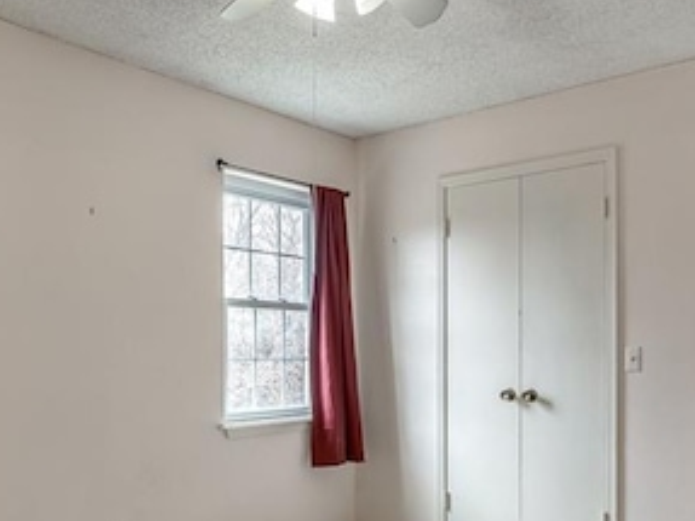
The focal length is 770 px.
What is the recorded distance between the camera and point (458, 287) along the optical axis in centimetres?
448

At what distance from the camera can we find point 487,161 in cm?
446

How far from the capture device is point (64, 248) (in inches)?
140

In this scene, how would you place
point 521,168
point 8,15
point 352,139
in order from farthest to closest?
point 352,139 → point 521,168 → point 8,15

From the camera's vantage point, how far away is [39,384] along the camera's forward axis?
134 inches

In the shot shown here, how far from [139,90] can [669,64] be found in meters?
2.57

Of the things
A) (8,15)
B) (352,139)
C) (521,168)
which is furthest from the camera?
(352,139)

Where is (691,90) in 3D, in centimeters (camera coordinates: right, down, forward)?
(165, -79, 371)

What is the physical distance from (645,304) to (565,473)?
0.98 m

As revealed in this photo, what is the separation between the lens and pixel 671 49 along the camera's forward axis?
3616mm

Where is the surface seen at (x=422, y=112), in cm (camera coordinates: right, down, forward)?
(44, -83, 457)

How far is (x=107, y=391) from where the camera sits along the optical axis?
11.9 feet

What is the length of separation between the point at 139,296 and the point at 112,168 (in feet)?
2.01

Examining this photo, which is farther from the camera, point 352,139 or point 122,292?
point 352,139

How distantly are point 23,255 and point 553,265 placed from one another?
2582mm

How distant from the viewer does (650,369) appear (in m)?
3.68

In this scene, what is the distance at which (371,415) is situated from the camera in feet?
15.9

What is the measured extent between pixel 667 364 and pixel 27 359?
2945 millimetres

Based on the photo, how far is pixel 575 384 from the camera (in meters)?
3.93

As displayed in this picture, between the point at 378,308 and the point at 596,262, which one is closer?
the point at 596,262

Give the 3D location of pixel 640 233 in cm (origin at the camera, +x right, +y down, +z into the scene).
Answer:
(147, -12, 381)

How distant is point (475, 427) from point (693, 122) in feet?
6.42

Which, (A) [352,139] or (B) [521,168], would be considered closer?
(B) [521,168]
